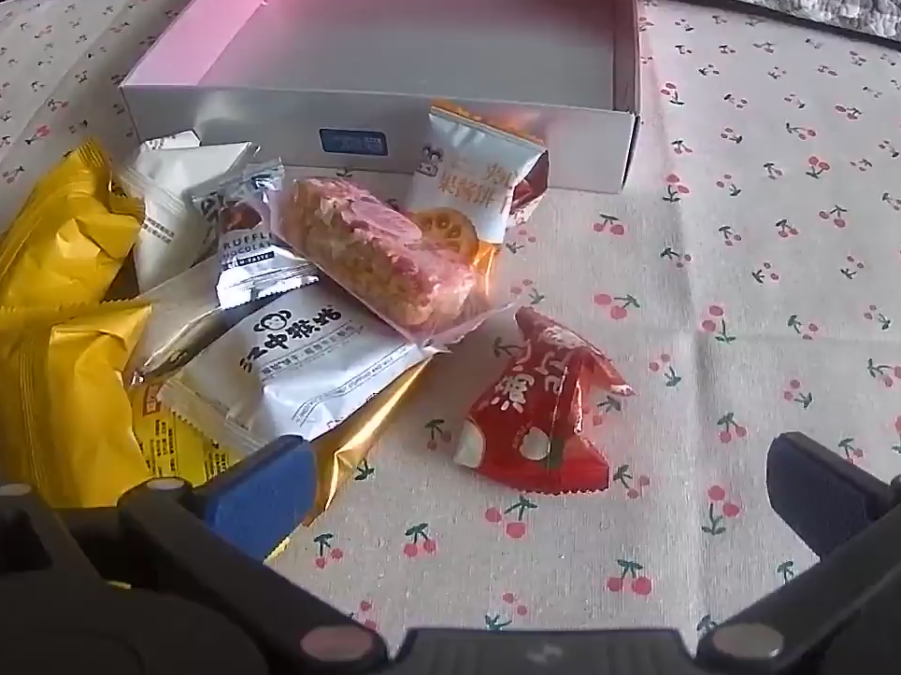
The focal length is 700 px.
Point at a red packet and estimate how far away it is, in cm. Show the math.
Position in the image: (538, 411)
Opposite edges: (517, 489), (590, 344)
Apparent size = sqrt((590 - 517)^2 + (489 - 344)^2) = 162 px
True size: about 5.4 cm
Depth = focal length * true size / apparent size = 700 * 5.4 / 162 = 23.3 cm
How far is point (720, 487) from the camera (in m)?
0.23
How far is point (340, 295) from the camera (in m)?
0.25
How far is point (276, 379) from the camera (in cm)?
20.3
